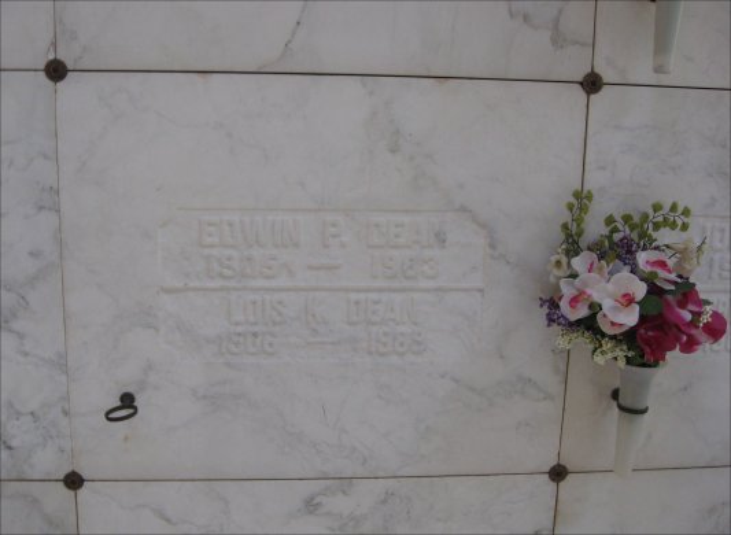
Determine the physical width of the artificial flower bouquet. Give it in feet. I'd put it at 1 ft.
